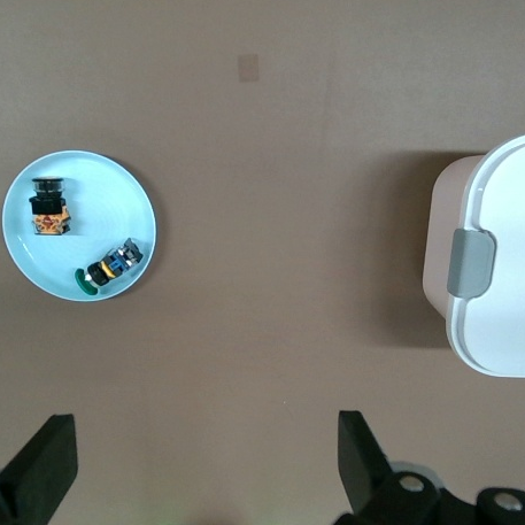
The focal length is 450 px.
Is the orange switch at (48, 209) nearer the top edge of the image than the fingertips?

Yes.

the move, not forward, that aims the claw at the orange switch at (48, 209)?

21.0 centimeters left, then 8.3 centimeters up.

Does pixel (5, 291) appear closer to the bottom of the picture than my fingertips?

No.

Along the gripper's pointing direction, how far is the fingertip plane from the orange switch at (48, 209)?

~35.9 centimeters.

